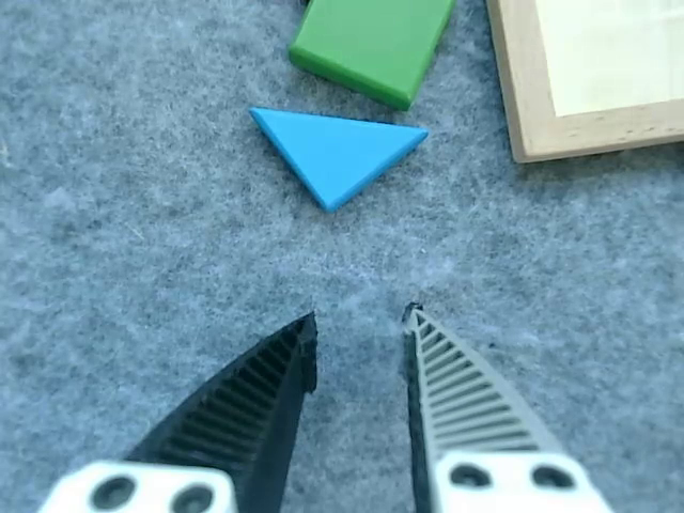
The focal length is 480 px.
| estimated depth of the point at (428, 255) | 5.0 inches |
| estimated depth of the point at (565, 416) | 4.9 inches |
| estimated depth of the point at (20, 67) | 5.2 inches |
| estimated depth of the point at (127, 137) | 5.1 inches |
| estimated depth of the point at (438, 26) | 4.8 inches |
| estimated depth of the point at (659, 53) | 4.9 inches |
